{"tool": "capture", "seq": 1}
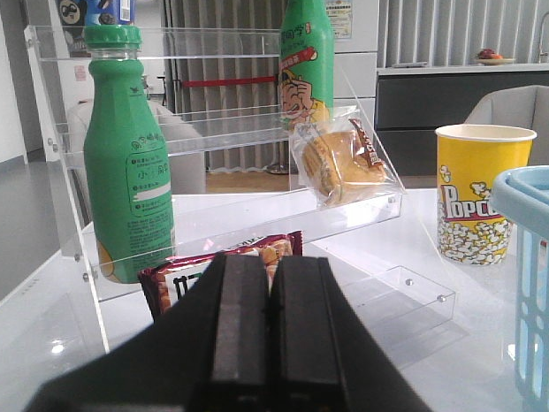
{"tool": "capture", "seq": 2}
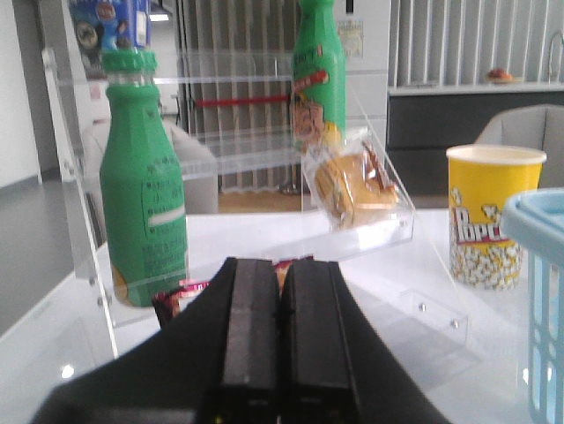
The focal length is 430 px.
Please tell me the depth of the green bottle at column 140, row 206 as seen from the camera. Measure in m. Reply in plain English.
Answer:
I'd estimate 0.344 m.
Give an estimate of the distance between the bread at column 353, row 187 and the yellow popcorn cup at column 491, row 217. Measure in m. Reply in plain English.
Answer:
approx 0.216 m
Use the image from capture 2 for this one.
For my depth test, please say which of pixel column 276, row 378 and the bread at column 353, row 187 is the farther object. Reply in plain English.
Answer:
The bread at column 353, row 187 is farther.
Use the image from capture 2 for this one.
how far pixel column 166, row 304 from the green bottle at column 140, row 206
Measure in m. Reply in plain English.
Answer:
Roughly 0.079 m.
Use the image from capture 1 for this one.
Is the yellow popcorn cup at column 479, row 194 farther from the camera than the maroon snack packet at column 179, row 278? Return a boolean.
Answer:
True
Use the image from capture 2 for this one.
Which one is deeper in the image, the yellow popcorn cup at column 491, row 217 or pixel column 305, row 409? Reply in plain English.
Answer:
The more distant is the yellow popcorn cup at column 491, row 217.
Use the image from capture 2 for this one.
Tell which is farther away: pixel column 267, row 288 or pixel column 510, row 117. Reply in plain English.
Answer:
Pixel column 510, row 117 is more distant.
